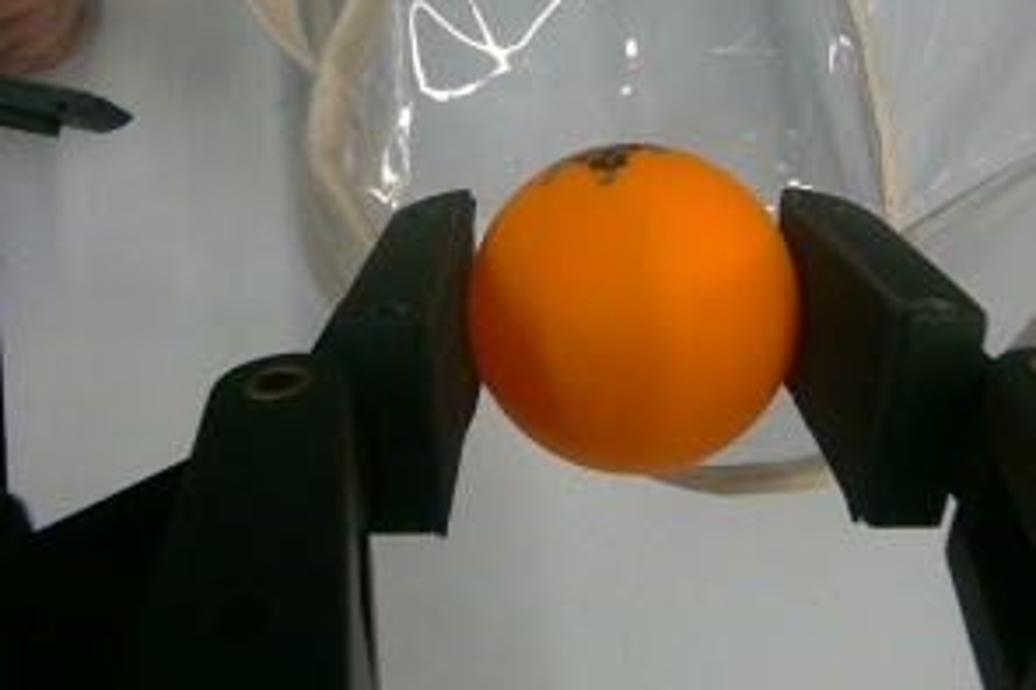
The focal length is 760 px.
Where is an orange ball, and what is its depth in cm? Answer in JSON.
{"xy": [631, 302], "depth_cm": 8.8}
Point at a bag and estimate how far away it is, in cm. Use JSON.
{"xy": [901, 26], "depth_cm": 34.5}
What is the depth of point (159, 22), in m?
0.348
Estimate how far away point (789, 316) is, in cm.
9.6
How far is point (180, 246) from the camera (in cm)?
33.4
